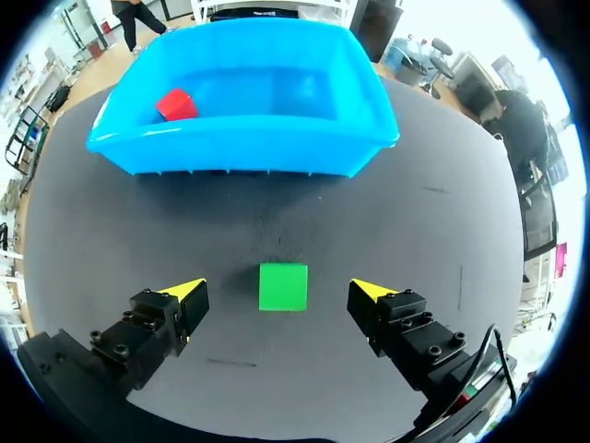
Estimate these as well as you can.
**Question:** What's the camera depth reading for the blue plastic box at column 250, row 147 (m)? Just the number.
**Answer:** 0.119

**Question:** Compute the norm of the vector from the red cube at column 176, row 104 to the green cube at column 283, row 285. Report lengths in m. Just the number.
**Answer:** 0.177

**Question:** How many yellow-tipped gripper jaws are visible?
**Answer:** Two

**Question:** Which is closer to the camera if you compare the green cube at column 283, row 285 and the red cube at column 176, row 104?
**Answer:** green cube

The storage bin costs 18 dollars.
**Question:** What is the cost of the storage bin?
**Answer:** The storage bin costs 18 dollars.

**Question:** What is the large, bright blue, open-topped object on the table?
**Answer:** It is a plastic bin.

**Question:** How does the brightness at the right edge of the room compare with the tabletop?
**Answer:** The right edge of the room is much brighter, looking washed out, while the tabletop is a darker grey.

